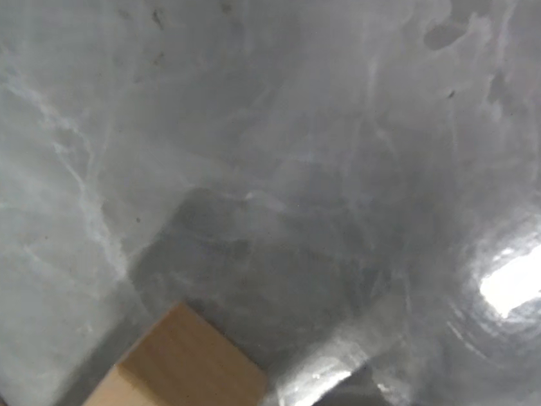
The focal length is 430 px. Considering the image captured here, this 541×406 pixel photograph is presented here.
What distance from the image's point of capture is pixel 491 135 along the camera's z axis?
86 mm

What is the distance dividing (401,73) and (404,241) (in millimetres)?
33

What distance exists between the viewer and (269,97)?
3.75 inches

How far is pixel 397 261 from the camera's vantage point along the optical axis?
95 mm

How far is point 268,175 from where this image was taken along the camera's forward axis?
0.098m

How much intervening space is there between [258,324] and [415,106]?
0.059 m

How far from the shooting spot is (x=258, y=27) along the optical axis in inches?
3.66

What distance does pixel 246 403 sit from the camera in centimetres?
9.5

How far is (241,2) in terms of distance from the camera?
0.093 metres

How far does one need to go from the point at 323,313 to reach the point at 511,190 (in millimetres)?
48

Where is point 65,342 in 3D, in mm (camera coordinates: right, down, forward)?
(-56, 36, 120)

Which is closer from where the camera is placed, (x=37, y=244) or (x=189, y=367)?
(x=189, y=367)

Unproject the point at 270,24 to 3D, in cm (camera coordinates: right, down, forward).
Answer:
(0.1, -3.3, 9.2)

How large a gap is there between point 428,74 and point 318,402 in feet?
0.250

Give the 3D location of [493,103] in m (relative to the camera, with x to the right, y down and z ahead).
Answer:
(0.044, -0.018, 0.085)

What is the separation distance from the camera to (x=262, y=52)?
0.094 m

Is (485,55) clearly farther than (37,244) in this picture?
No

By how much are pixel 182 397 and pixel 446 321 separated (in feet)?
0.198

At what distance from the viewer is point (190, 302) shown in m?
0.109

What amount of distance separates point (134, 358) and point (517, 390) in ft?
0.285
